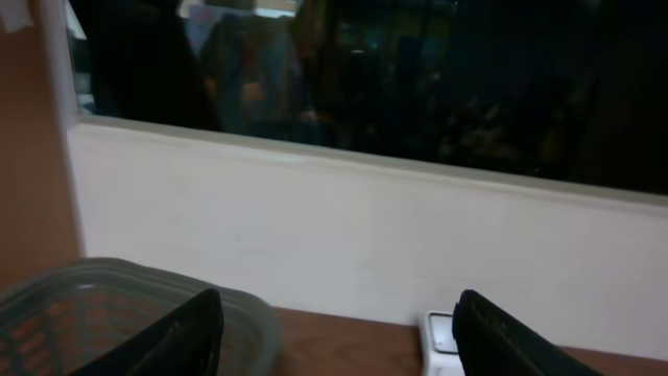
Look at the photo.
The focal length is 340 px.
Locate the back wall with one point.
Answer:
(312, 230)
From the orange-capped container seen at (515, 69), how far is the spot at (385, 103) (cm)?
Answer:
Not found.
